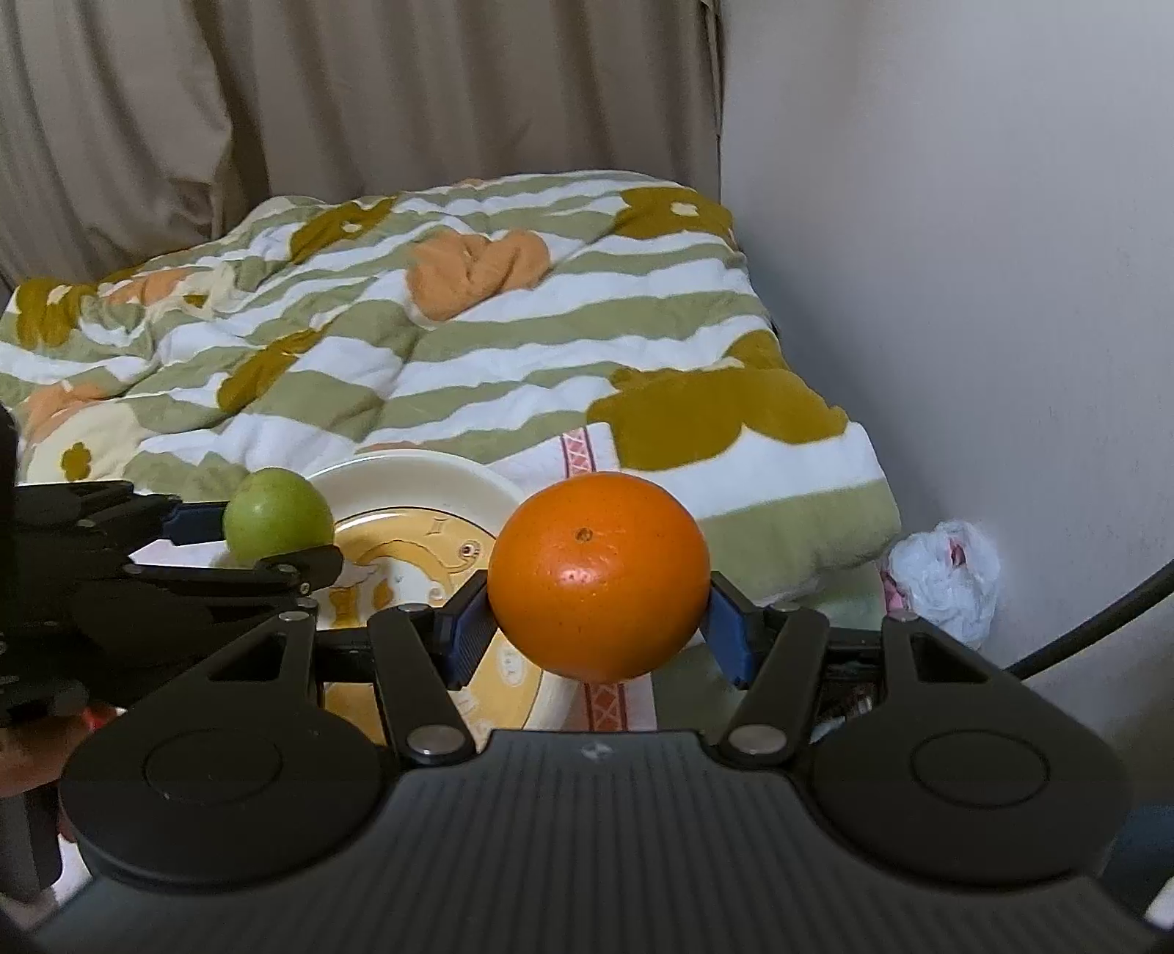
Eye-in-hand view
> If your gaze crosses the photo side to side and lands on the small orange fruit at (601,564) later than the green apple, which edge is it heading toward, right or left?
right
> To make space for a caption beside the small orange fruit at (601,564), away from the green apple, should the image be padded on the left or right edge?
right
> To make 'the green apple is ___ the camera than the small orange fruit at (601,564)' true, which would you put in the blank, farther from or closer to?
farther from
